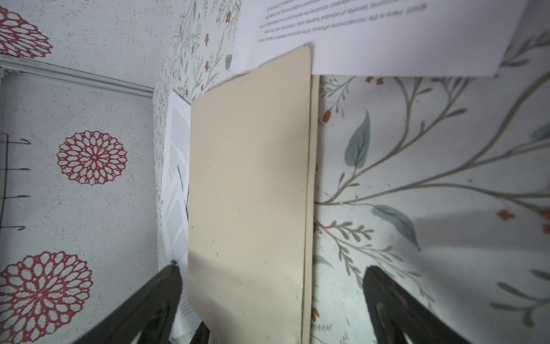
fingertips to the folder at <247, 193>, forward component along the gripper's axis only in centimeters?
10.3 cm
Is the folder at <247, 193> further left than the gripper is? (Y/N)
Y
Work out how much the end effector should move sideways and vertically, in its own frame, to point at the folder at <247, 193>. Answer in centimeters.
2.4 cm to the left, then 2.4 cm down
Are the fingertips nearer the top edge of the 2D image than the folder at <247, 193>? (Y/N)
N
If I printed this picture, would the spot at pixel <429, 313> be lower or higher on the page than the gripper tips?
lower
